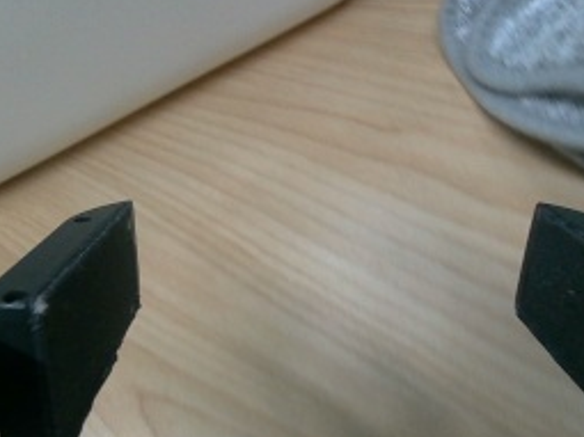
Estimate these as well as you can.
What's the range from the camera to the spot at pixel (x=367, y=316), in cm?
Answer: It's about 15.1 centimetres away.
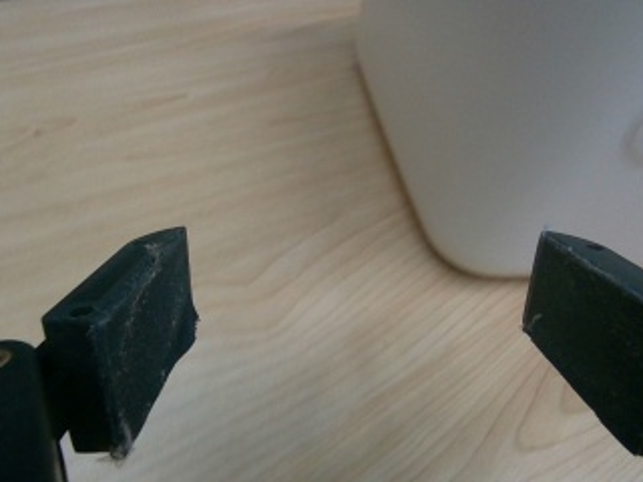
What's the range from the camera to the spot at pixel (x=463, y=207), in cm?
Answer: It's about 19.2 centimetres away.
